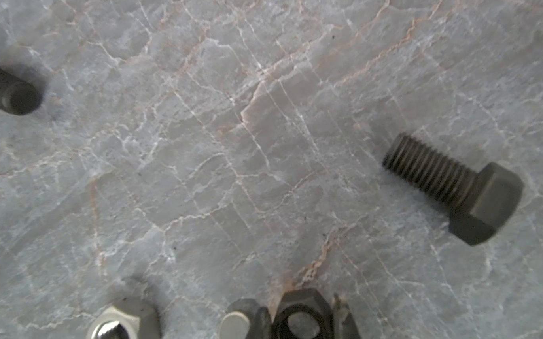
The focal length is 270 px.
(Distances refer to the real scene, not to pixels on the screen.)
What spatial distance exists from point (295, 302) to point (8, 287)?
14.0cm

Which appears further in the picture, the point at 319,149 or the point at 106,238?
the point at 106,238

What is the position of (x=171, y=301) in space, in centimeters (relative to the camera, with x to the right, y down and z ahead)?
(-4.2, 5.3, 12.1)

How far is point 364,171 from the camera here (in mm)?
105

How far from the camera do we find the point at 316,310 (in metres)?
0.090

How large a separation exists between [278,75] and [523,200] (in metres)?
0.107

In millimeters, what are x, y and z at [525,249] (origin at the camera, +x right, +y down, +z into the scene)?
(93, 28, 89)

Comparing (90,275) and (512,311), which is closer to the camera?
(512,311)

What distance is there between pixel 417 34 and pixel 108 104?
0.142m

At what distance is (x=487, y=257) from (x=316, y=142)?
0.076m

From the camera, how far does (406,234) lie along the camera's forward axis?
0.326 ft

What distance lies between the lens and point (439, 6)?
10.3 cm

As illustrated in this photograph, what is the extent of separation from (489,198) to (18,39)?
221 mm

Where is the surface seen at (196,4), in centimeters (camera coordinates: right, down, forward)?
(-3.4, -7.2, 13.0)

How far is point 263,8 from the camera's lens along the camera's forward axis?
0.122 meters

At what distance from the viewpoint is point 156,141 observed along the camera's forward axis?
0.424ft

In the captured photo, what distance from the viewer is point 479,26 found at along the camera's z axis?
98mm

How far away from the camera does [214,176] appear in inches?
4.76

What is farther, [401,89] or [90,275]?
[90,275]

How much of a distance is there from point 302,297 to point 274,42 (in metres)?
0.099

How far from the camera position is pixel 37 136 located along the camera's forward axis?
0.478 feet
